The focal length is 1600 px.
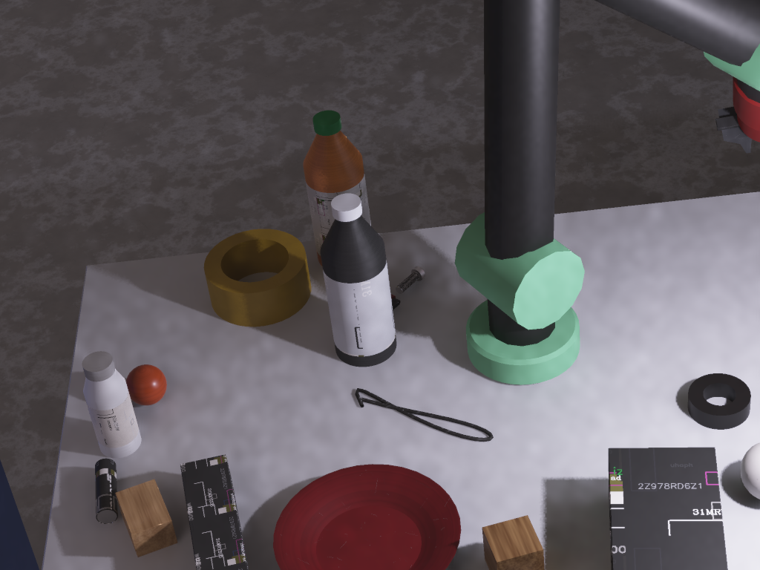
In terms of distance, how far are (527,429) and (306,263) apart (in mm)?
336

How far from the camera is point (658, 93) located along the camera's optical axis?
3399 millimetres

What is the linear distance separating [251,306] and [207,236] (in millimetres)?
1447

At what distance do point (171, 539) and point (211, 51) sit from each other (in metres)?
2.342

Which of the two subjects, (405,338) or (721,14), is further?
(405,338)

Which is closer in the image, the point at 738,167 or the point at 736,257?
the point at 736,257

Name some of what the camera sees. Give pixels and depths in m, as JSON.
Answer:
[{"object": "bottle", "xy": [358, 286], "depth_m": 1.622}, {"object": "ball", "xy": [146, 384], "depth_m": 1.651}]

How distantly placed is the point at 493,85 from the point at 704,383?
14.90 inches

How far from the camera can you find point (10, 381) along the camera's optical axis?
2.893 m

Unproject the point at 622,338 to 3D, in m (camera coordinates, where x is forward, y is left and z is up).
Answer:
(1.686, -0.255, -0.057)

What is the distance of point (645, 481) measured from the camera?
1440mm

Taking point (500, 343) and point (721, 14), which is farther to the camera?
point (500, 343)

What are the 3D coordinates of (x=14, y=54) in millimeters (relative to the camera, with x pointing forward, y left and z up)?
(3798, 867, 546)

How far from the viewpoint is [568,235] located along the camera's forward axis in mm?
1829

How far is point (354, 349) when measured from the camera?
1.677 m

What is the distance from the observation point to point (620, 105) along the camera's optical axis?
3379 mm

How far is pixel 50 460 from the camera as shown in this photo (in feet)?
8.940

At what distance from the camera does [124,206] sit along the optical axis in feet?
10.747
